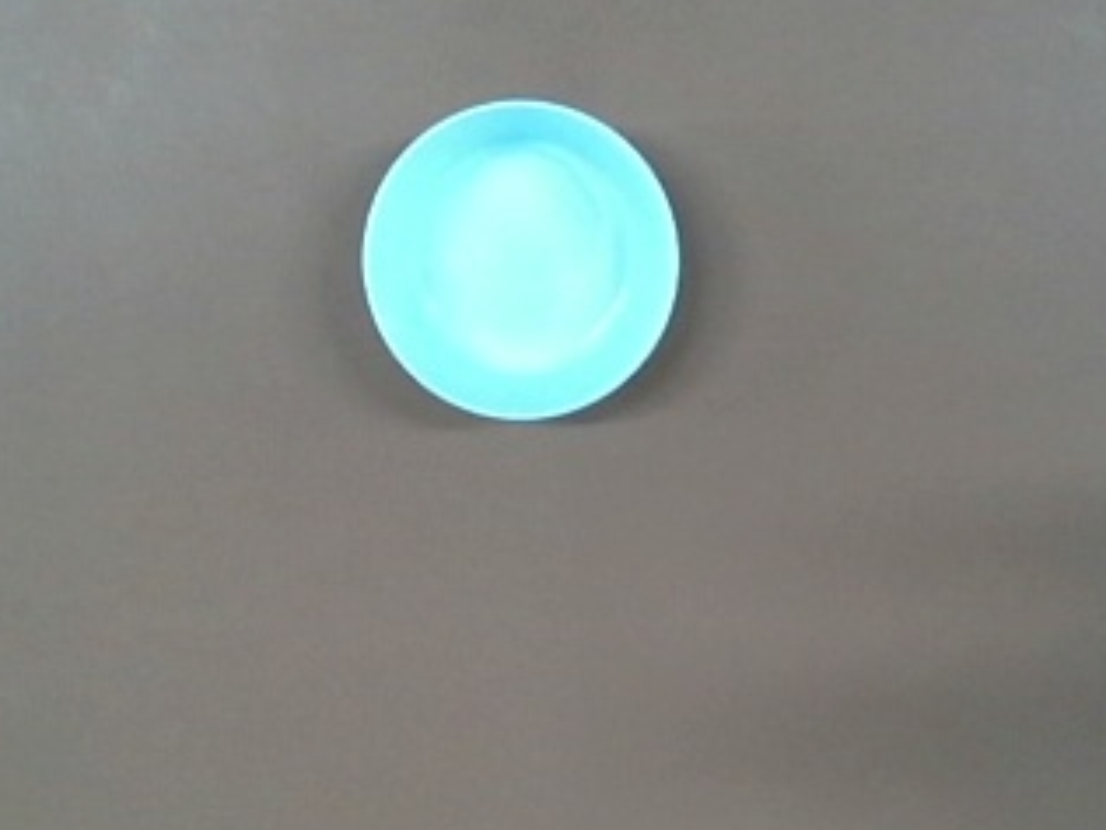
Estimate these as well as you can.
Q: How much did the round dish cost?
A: The photo can't show what the dish cost, so I can't tell.
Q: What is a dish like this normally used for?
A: Holding or serving food.
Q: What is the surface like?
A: It is a plain, smooth-looking, greyish-brown surface.
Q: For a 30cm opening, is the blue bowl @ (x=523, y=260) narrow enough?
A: Yes.
